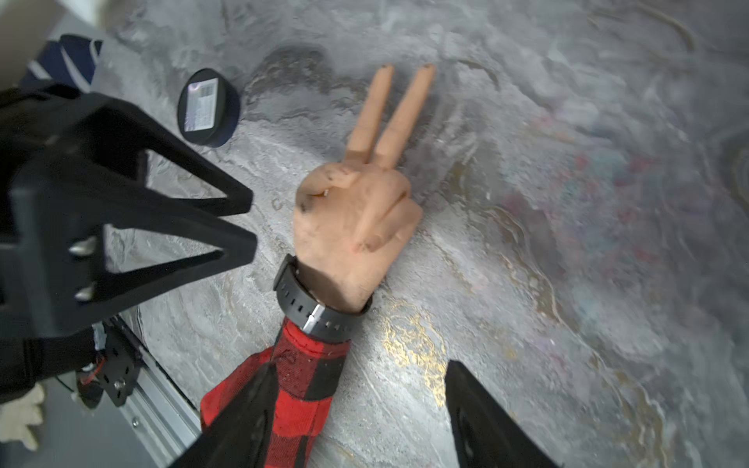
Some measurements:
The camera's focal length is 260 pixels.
Question: From this vantage point, how far off is the white label (mm)? Reply in plain English.
Answer: I'd estimate 295 mm.

Question: What about the watch, within 200 mm of the jaw tips? Return a boolean.
Answer: True

Question: Does the white label lie on the left-hand or right-hand side of the gripper? Reply in plain English.
Answer: That's left.

Question: up or down, tool frame, gripper line to the white label, how far
In mm, please. Reply in plain English.
Answer: Jog 87 mm up.

